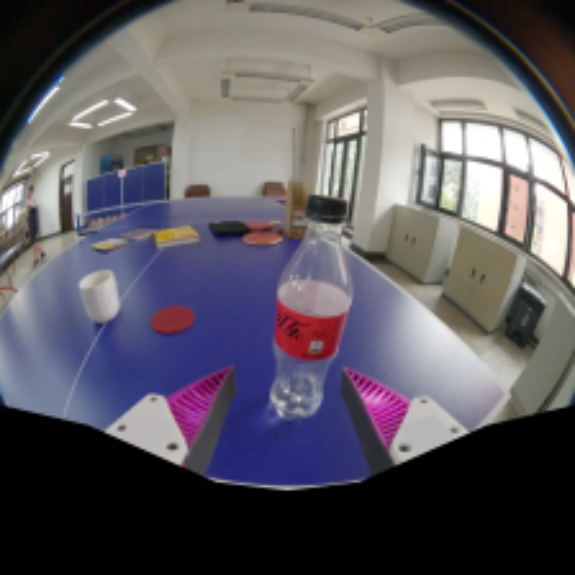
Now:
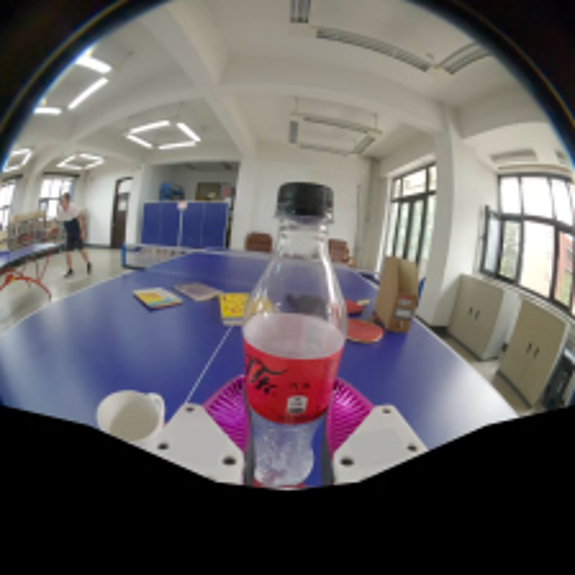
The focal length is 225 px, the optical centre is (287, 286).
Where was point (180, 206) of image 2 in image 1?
[121, 174]
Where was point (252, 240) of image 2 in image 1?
[191, 191]
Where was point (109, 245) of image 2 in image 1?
[59, 230]
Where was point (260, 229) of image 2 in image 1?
[198, 182]
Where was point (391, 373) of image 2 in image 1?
[278, 259]
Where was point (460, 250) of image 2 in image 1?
[392, 182]
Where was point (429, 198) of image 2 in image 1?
[363, 138]
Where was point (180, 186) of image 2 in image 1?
[119, 155]
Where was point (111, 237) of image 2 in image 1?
[61, 222]
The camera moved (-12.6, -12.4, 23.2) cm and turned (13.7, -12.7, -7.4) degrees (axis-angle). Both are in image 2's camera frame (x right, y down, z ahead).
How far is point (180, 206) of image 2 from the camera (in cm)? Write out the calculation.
Match in image 1: (121, 174)
Lens distortion: too large to triangulate
Depth ≈ 584.5 cm
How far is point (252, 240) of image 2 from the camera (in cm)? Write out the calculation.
Match in image 1: (191, 191)
Lens distortion: too large to triangulate
Depth ≈ 587.3 cm
